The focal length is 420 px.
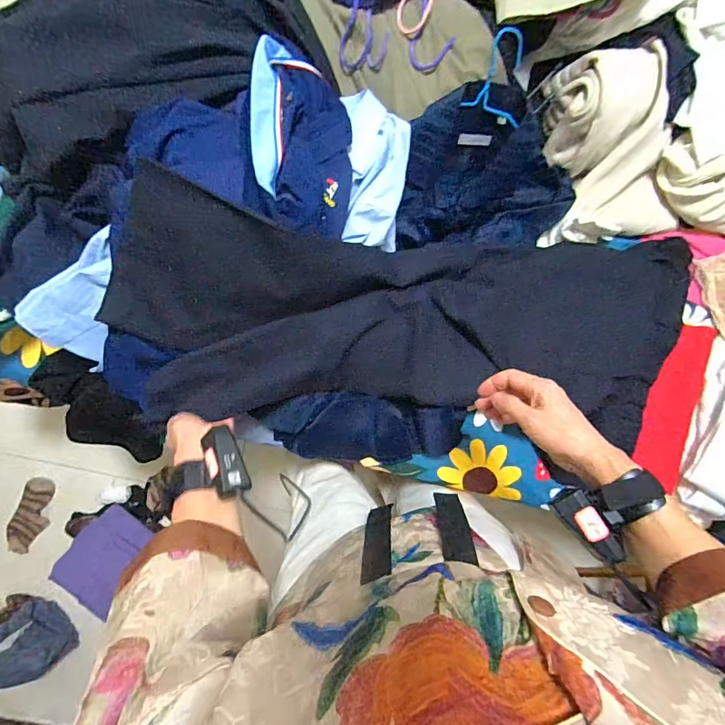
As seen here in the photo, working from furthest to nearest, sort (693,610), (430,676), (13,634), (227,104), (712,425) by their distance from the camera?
(13,634) > (712,425) > (227,104) > (693,610) > (430,676)

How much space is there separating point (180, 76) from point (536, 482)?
0.827 m

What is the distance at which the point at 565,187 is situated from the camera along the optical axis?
2.220 ft

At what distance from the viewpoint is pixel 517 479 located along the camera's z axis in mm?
761

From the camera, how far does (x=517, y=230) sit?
0.703 m

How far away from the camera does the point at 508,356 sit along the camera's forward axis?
27.24 inches

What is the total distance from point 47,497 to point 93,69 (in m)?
1.162

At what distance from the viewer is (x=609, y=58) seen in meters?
0.609

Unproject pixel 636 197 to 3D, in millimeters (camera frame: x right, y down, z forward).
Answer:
(458, -274, 705)

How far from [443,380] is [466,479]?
0.705 ft

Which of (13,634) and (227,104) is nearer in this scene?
(227,104)

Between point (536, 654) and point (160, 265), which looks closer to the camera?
point (536, 654)

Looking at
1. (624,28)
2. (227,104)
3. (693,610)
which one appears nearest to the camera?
(693,610)

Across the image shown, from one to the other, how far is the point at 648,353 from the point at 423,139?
1.760 feet

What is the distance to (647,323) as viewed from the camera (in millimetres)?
739

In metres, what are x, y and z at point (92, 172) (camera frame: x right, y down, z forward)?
(-0.329, -0.231, 0.514)

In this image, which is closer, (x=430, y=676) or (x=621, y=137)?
(x=430, y=676)

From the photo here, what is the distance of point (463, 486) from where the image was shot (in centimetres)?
77.0

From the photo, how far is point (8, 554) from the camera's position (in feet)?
3.953

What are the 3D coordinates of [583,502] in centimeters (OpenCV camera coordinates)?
(20.8, 13.2, 39.9)

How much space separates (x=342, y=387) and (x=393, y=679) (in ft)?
1.600

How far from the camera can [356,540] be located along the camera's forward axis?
0.505m

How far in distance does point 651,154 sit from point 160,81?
0.706m
